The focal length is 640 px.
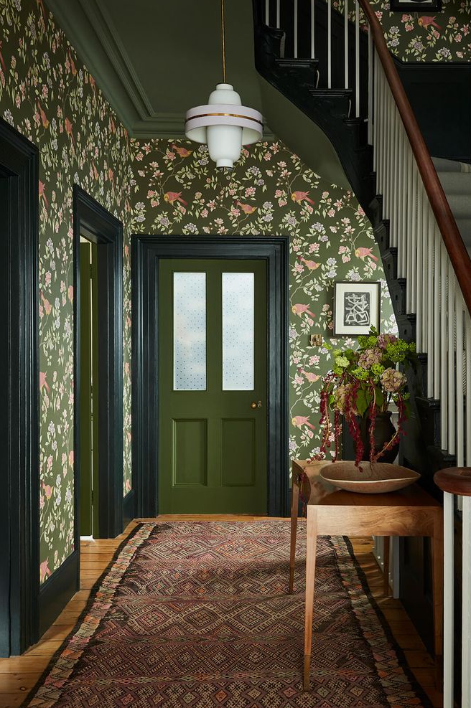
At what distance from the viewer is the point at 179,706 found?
2.37 metres

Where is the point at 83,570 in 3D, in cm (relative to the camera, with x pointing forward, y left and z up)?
(392, 93, -133)

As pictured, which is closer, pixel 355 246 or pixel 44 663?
pixel 44 663

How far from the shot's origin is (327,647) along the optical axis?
9.28ft

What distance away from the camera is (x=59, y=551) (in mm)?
3342

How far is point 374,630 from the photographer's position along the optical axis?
2.99 metres

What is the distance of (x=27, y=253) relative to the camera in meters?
2.87

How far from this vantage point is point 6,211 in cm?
275

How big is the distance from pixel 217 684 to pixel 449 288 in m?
1.75

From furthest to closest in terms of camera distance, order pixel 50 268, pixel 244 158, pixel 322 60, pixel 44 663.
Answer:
pixel 244 158 → pixel 322 60 → pixel 50 268 → pixel 44 663

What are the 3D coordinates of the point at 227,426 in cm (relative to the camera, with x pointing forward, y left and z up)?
(530, 6, -60)

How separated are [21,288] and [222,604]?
1880mm

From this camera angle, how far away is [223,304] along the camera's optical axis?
17.4 feet

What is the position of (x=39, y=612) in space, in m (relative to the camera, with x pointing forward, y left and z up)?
(2.99, 0.91, -1.21)

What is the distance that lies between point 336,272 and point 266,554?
7.65 feet

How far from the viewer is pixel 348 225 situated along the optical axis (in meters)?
5.20

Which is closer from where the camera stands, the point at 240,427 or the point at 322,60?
the point at 322,60

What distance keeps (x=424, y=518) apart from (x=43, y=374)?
1.88 metres

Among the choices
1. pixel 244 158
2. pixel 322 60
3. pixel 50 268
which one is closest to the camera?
pixel 50 268

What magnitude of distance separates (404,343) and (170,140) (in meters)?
3.34

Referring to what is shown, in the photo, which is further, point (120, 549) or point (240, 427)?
point (240, 427)

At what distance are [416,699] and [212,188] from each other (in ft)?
13.0

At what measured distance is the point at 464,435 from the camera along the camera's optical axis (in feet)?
7.69
